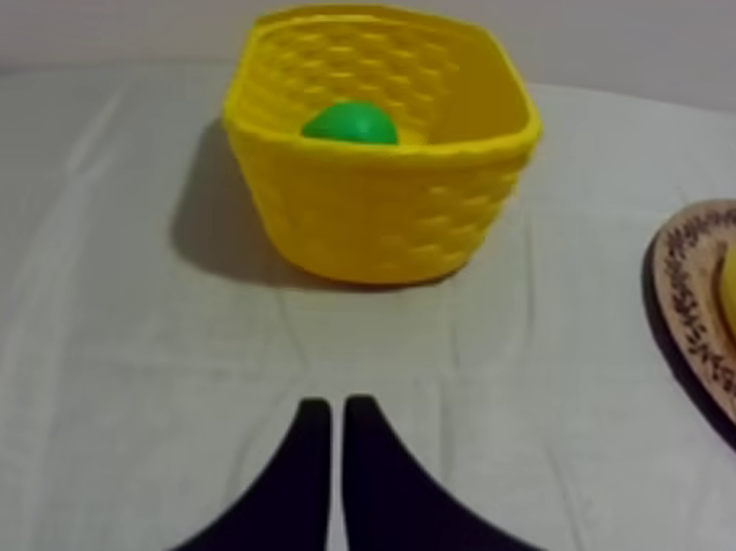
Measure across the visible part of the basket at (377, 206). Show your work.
True size: about 17.1 cm
Opposite edges: (228, 132), (529, 157)
Size in the image = sqrt((529 - 228)^2 + (157 - 132)^2) = 302 px
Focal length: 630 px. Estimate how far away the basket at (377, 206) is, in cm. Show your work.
Depth = focal length * true size / size in the image = 630 * 17.1 / 302 = 35.7 cm
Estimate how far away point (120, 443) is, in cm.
31.2
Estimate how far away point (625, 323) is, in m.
0.393
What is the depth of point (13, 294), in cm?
39.0
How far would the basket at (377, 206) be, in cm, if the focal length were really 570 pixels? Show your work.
Depth = focal length * true size / size in the image = 570 * 17.1 / 302 = 32.3 cm
